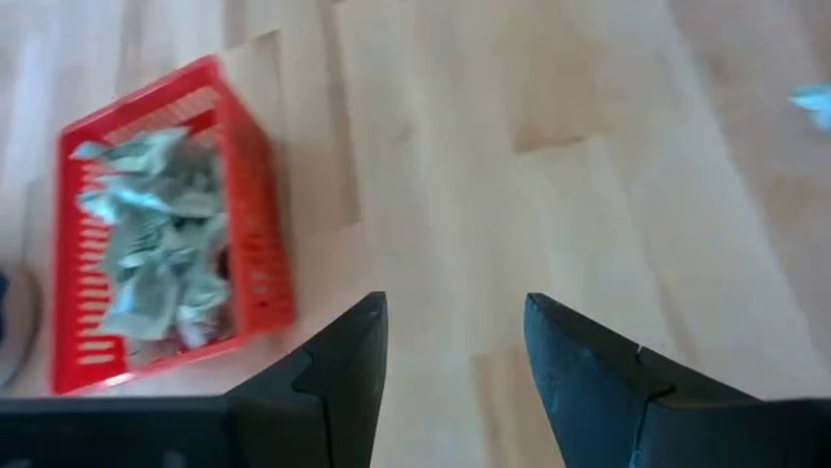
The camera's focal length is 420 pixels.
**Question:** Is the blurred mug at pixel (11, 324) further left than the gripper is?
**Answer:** yes

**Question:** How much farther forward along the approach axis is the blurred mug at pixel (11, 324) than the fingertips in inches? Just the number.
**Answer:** 5.4

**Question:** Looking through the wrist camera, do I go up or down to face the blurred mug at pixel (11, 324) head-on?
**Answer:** down

